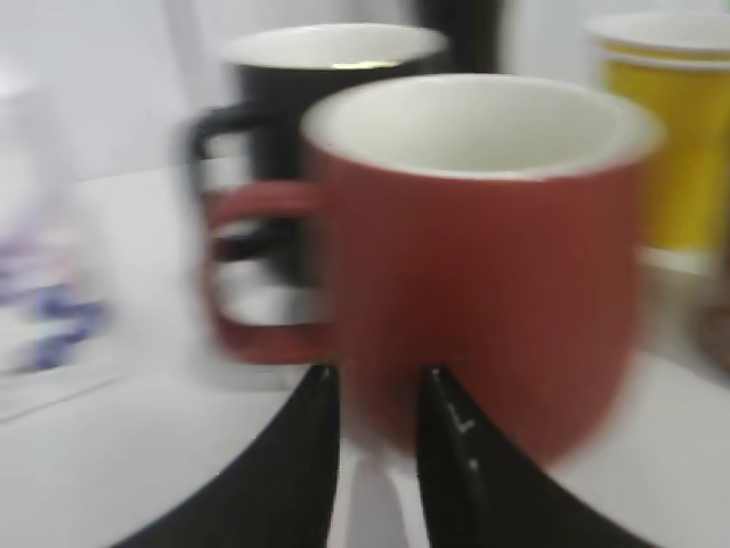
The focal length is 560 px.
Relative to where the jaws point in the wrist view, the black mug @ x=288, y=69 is sixty-three millimetres up.
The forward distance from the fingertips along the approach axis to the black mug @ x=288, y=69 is ninety-one millimetres.
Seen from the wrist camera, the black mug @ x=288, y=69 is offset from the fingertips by twenty-eight millimetres left.
